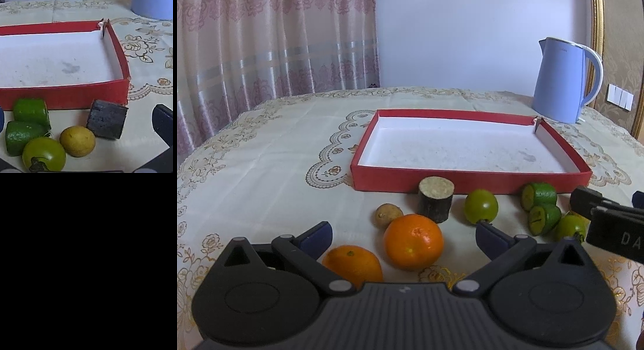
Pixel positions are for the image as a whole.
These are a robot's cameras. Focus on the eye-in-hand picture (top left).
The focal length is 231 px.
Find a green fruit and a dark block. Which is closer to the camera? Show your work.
Green fruit: pixel (43, 153), depth ≈ 15.9 cm
Dark block: pixel (107, 119), depth ≈ 19.9 cm
Depths: 15.9 < 19.9
Closer to the camera: green fruit
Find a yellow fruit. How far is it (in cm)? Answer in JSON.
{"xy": [77, 140], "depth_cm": 18.3}
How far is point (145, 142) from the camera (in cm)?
19.9
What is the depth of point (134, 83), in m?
0.291
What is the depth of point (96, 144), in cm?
20.1
